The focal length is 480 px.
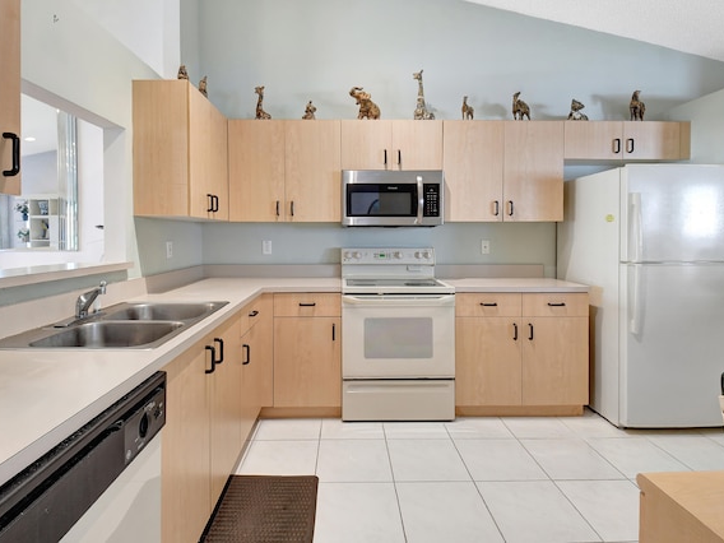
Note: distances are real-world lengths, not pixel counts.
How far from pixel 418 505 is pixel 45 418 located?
176 cm

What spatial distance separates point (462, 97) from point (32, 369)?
3.43m

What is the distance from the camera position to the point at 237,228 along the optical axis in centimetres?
378

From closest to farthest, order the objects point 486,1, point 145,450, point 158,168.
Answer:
point 145,450 < point 158,168 < point 486,1

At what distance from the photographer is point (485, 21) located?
379 cm

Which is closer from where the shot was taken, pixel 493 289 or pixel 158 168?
pixel 158 168

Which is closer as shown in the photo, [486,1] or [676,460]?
[676,460]

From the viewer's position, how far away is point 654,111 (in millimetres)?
3878

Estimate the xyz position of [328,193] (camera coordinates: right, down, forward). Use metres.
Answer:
(-0.24, -0.56, 3.46)

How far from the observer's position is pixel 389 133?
3447 mm

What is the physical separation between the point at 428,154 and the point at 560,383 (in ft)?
5.92

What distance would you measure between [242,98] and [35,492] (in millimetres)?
3448

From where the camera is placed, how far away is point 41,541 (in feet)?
2.45

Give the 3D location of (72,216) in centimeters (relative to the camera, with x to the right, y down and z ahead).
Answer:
(-195, -37, 321)

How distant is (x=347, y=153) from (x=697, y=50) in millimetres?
2838

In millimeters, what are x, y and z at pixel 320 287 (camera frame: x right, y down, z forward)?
(-276, 105, 3212)

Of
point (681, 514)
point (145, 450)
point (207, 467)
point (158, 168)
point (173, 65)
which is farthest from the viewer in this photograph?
point (173, 65)

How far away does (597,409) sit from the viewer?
332cm

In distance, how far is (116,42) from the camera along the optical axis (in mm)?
2343

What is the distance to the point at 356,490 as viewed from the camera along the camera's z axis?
234 centimetres

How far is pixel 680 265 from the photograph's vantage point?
2.94m

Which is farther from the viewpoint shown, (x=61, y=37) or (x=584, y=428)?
(x=584, y=428)

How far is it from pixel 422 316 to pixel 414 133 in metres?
1.31
